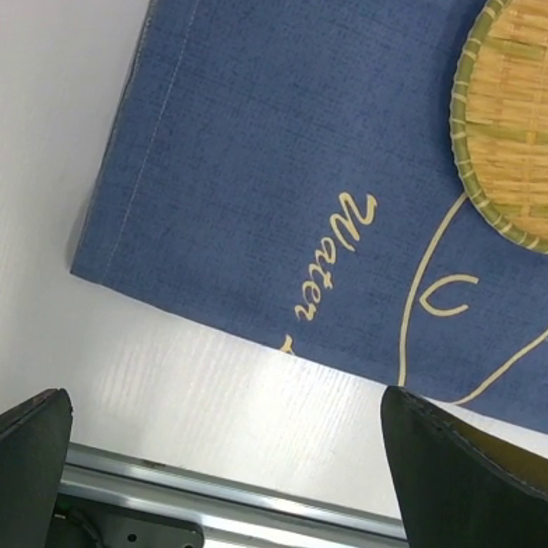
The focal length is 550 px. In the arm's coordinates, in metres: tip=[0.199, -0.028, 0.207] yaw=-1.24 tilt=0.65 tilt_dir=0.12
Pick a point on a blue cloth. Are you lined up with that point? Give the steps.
Blue cloth: pixel (277, 113)
Spot straight below the gripper: (179, 290)
Error right in the picture ≈ 0.058 m
Error up in the picture ≈ 0.101 m
Picture right, in the arm's axes = (cos(yaw), sin(yaw)) = (cos(-1.24), sin(-1.24)) = (0.325, -0.946)
Picture up, in the arm's axes = (-sin(yaw), cos(yaw)) = (0.946, 0.325)
Move = error right × picture right + error up × picture up = 0.058 × (0.325, -0.946) + 0.101 × (0.946, 0.325) = (0.114, -0.022) m
New position = tip + move = (0.199, -0.028) + (0.114, -0.022) = (0.313, -0.050) m
Distance to move = √(0.114² + (-0.022)²) = 0.116 m
Lined up (within 0.02 m)? 0.116 ≥ 0.02, so no
